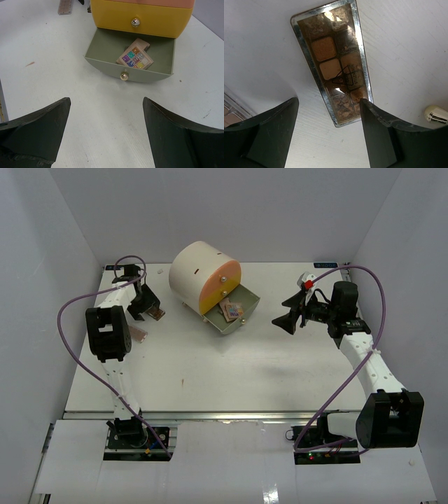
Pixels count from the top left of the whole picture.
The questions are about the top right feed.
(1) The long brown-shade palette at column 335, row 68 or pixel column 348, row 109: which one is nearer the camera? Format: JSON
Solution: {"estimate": "long brown-shade palette at column 335, row 68"}
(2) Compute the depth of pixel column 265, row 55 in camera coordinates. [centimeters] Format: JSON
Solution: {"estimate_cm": 12}
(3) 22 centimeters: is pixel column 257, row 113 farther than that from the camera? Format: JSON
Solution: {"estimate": false}
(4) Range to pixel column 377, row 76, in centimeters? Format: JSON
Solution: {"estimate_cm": 15}
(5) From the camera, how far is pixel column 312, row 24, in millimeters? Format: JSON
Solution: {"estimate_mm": 109}
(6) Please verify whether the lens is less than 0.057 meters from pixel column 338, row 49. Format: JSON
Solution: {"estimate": false}
